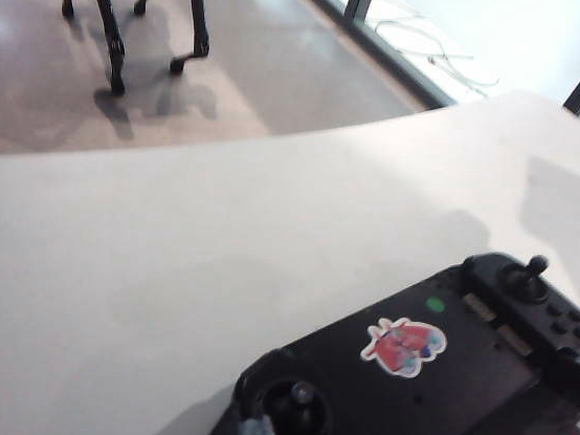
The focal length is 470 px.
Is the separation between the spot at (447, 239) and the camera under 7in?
No.
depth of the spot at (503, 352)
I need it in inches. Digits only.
10.5
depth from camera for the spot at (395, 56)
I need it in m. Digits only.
2.045
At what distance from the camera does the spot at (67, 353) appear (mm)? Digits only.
236
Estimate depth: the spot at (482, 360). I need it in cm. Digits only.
26.0
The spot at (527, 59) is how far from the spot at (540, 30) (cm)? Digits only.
9.0
